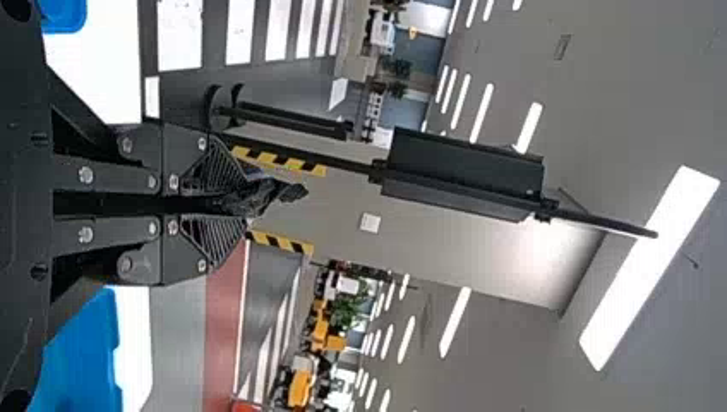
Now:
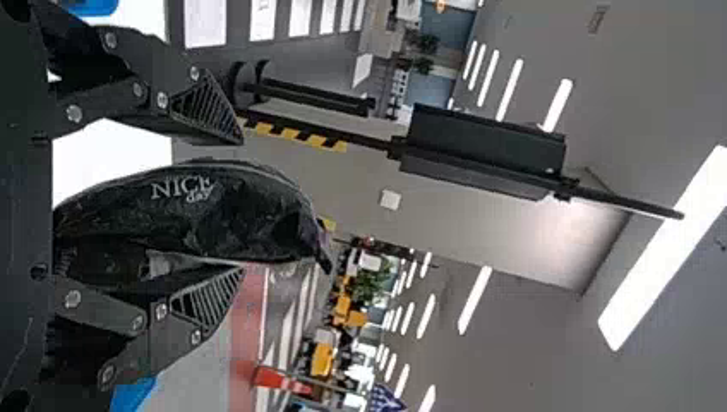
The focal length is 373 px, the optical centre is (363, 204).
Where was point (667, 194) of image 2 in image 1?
[638, 213]
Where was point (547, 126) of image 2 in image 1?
[521, 147]
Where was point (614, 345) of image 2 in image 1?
[597, 366]
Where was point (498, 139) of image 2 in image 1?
[477, 162]
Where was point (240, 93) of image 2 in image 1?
[216, 117]
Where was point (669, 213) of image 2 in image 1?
[643, 232]
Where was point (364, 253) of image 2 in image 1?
[341, 276]
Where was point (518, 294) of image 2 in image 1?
[498, 314]
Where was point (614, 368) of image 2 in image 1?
[598, 388]
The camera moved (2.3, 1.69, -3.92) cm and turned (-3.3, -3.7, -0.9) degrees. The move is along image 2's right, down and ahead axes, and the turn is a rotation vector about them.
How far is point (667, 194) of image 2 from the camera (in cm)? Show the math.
Same point in image 1: (638, 213)
Lens distortion: small
Corrected for the turn = (638, 213) rotated by (3.3, 3.7, 0.9) degrees = (677, 196)
Shift in x = 677 - 667 = 10 px
Pixels from centre = 677 - 363 = 314 px
Depth = (focal length * move right - pixels from centre * move ahead) / shift = (373 * 2.3 - 314 * (-3.92)) / 10 = (857.9 - (-1230.88)) / 10 = 2088.78 / 10 = 208.9 cm
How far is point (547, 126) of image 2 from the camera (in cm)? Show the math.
Same point in image 1: (521, 147)
Lens distortion: small
Corrected for the turn = (521, 147) rotated by (3.3, 3.7, 0.9) degrees = (553, 125)
Shift in x = 553 - 547 = 6 px, too small to triangulate
Depth by eye ~ 418.0 cm
